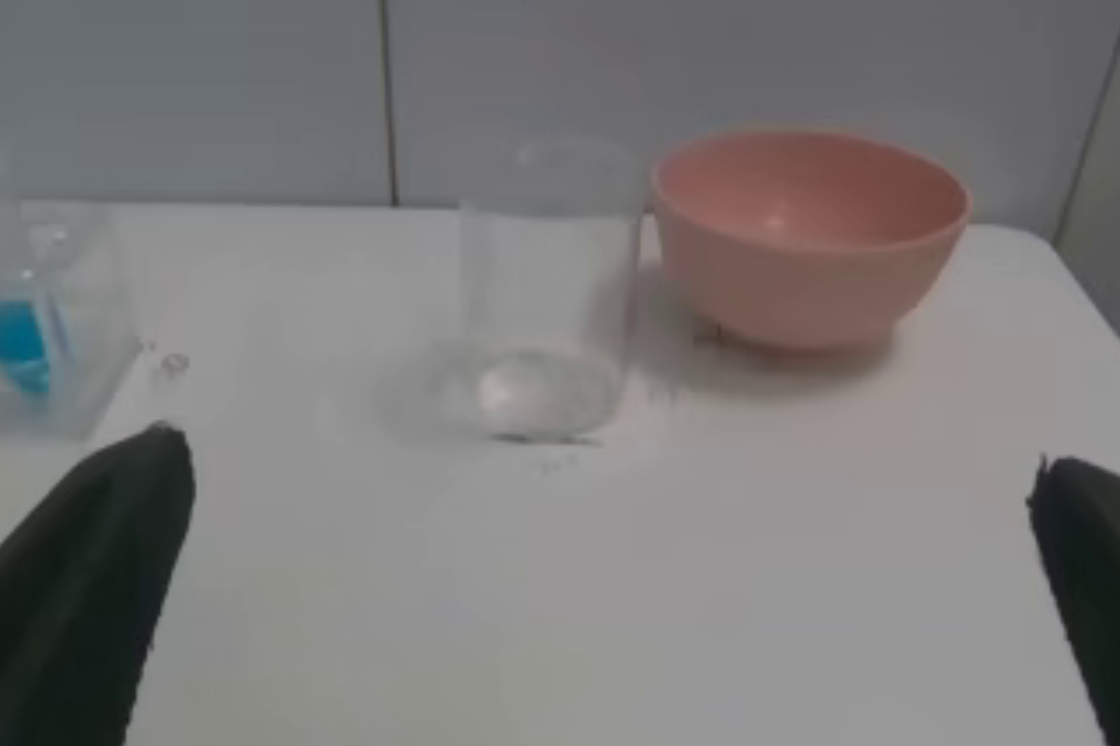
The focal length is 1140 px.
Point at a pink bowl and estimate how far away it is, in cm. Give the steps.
Pixel: (785, 274)
Endpoints: (663, 239), (957, 239)
Span in pixels = 957 − 663 = 294 px
True span ≈ 12.6 cm
Distance = focal length × true span ÷ span in pixels = 1140 × 12.6 ÷ 294 = 48.9 cm
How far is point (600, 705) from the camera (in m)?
0.374
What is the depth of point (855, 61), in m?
0.625
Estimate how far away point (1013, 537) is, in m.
0.443
